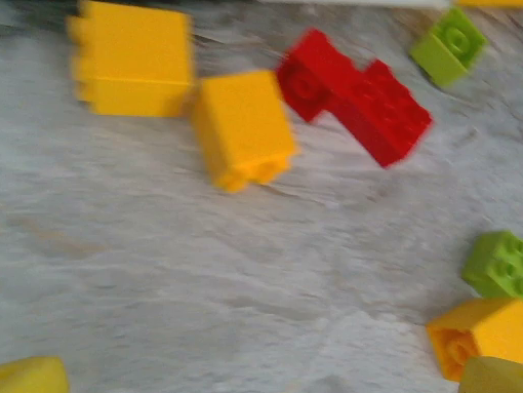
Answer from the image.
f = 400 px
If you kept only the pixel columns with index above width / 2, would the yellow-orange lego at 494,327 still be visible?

yes

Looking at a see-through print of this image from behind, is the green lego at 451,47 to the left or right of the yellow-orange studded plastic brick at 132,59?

left

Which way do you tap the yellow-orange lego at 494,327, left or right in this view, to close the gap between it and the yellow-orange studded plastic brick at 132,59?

left

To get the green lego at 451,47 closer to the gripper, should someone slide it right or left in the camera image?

left

